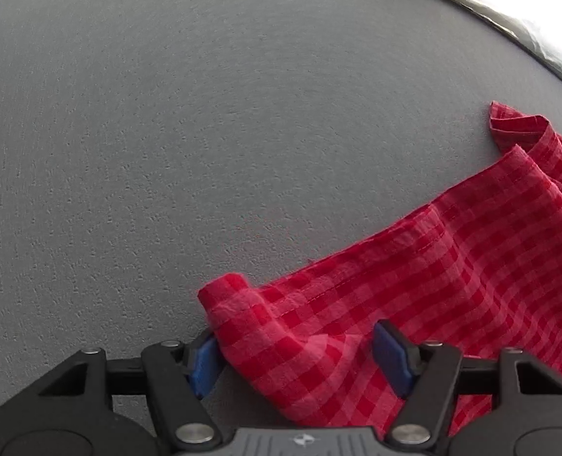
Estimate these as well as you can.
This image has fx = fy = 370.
ok so the point at column 251, row 206 and the point at column 347, row 343, which one is further away from the camera in this shot
Answer in a sentence.
Depth comparison of the point at column 251, row 206 and the point at column 347, row 343: the farther is the point at column 251, row 206.
i need the depth for the point at column 270, row 86
In cm, please. Answer in a sentence.
The distance from the camera to the point at column 270, row 86 is 22.1 cm.
Compare the depth of the point at column 291, row 355 and the point at column 323, row 137. Which is farther? Answer in a sentence.
Measured from the camera, the farther of the point at column 291, row 355 and the point at column 323, row 137 is the point at column 323, row 137.
how far is it the point at column 291, row 355 to the point at column 259, row 138
In cm, please. Answer in a sentence.
The point at column 259, row 138 lies at a distance from the point at column 291, row 355 of about 12.6 cm.
Need depth of the point at column 156, row 232 from the camera. In cm, please. Answer in a sentence.
By my estimate, the point at column 156, row 232 is 17.3 cm from the camera.
